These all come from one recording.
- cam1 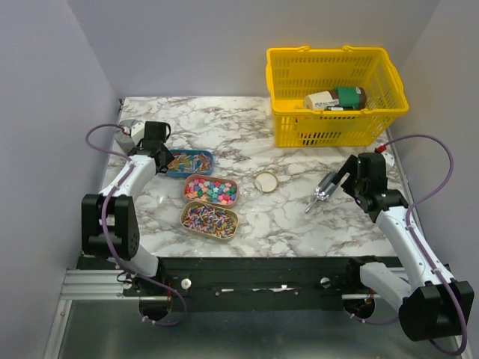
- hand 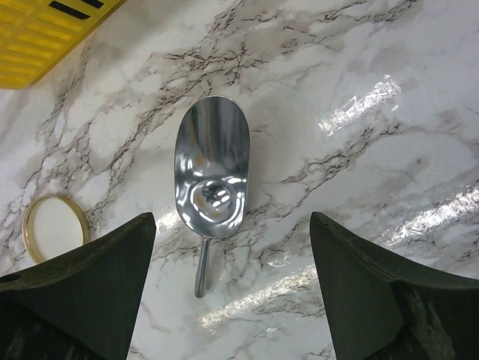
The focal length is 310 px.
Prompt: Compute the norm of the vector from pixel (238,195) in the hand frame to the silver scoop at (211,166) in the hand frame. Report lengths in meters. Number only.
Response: 0.032

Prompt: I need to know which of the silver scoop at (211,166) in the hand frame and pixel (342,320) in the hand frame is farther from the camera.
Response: silver scoop at (211,166) in the hand frame

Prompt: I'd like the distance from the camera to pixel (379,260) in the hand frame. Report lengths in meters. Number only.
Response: 0.087

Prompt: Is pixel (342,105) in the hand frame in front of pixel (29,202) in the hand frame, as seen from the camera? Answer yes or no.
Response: Yes.

